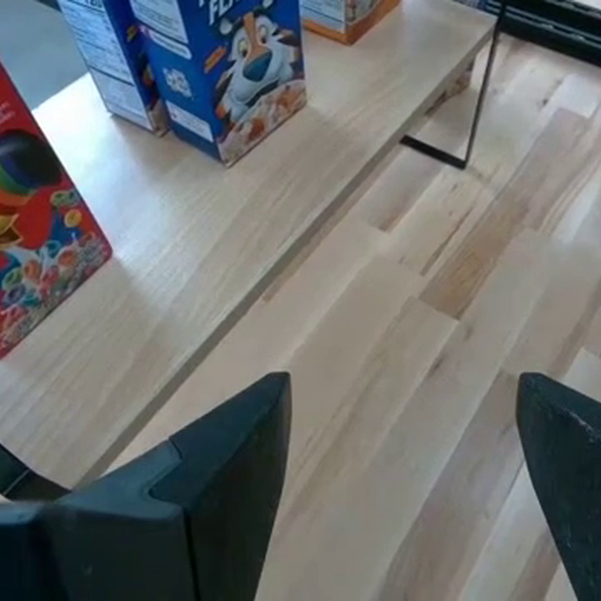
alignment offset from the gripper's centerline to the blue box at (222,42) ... left by 7.6 centimeters; up by 8.5 centimeters
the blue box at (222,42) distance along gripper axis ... 18.2 centimeters
